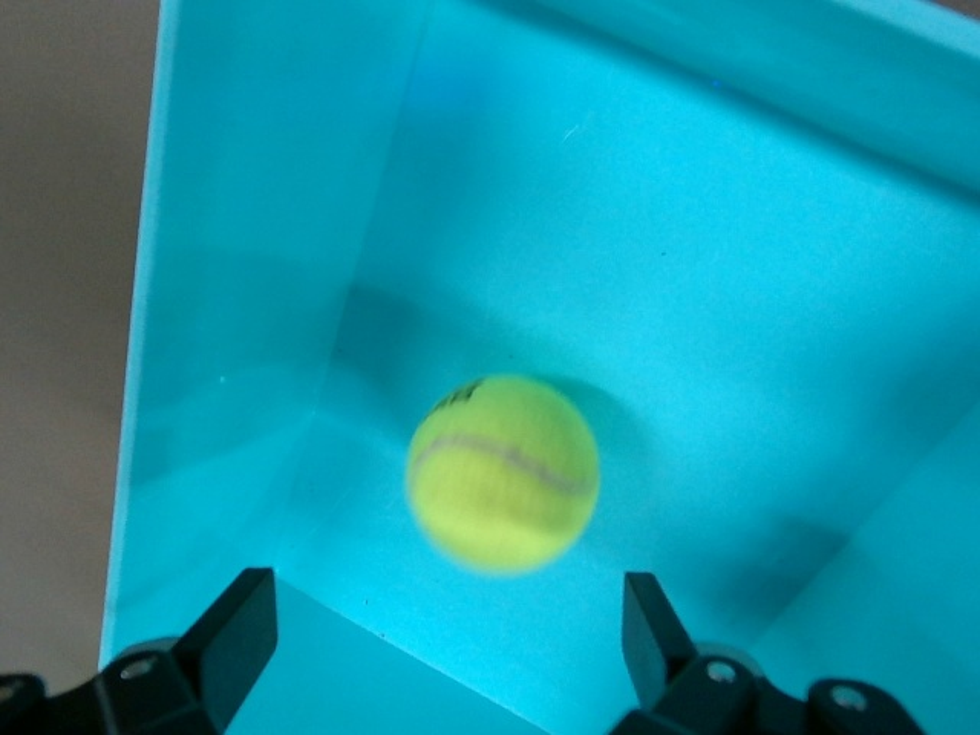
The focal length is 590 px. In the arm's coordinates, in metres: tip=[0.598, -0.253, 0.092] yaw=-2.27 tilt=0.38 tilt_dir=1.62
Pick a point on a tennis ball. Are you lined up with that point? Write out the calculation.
Tennis ball: pixel (501, 455)
Going straight down, the gripper lands at: (485, 522)
Error right in the image ≈ 0.002 m
Error up in the image ≈ 0.020 m
Image right, in the arm's axes = (cos(yaw), sin(yaw)) = (cos(-2.27), sin(-2.27)) = (-0.644, -0.765)
Image up, in the arm's axes = (-sin(yaw), cos(yaw)) = (0.765, -0.644)
Move = error right · image right + error up · image up = 0.002 · (-0.644, -0.765) + 0.020 · (0.765, -0.644) = (0.014, -0.014) m
Goal = tip + move = (0.598, -0.253) + (0.014, -0.014) = (0.612, -0.267) m
Distance to move = √(0.014² + (-0.014)²) = 0.01980 m
Lined up (within 0.02 m)? 0.01980 < 0.02, so yes
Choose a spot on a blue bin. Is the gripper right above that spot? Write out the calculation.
Blue bin: pixel (695, 213)
Going straight down, the gripper lands at: (485, 522)
Error right in the image ≈ 0.056 m
Error up in the image ≈ 0.093 m
Image right, in the arm's axes = (cos(yaw), sin(yaw)) = (cos(-2.27), sin(-2.27)) = (-0.644, -0.765)
Image up, in the arm's axes = (-sin(yaw), cos(yaw)) = (0.765, -0.644)
Move = error right · image right + error up · image up = 0.056 · (-0.644, -0.765) + 0.093 · (0.765, -0.644) = (0.035, -0.103) m
Goal = tip + move = (0.598, -0.253) + (0.035, -0.103) = (0.633, -0.356) m
Distance to move = √(0.035² + (-0.103)²) = 0.109 m
Lined up (within 0.02 m)? 0.109 ≥ 0.02, so no
